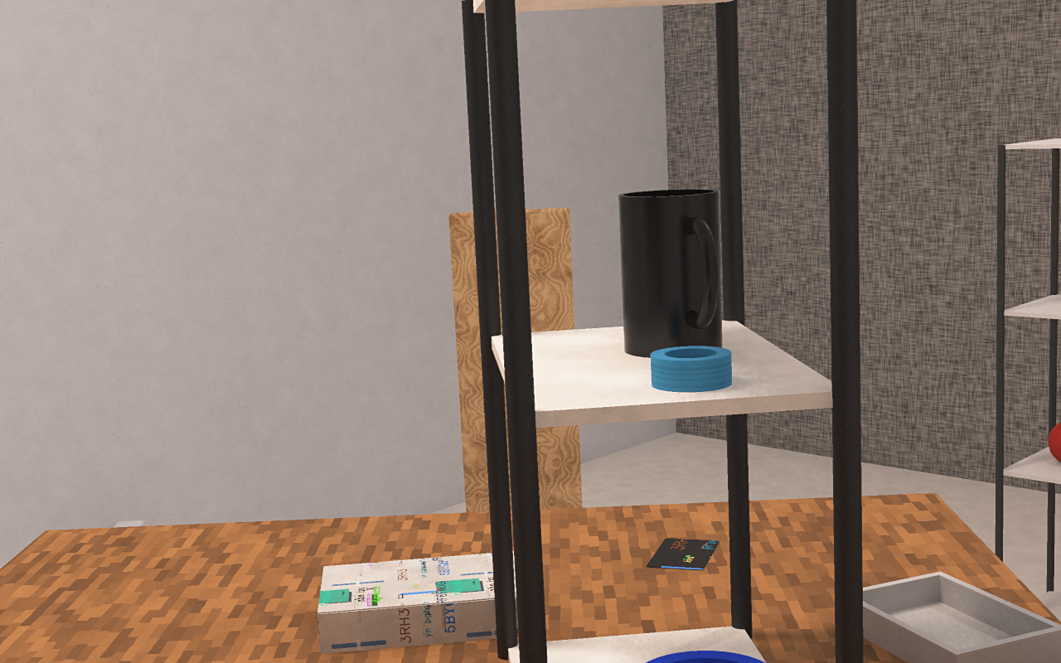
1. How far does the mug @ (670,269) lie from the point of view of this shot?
0.92 m
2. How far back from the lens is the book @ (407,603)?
1.13 m
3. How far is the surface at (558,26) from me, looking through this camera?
4.82 m
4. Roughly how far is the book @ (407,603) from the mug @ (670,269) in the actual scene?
0.39 m
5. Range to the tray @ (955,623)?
1.12 m
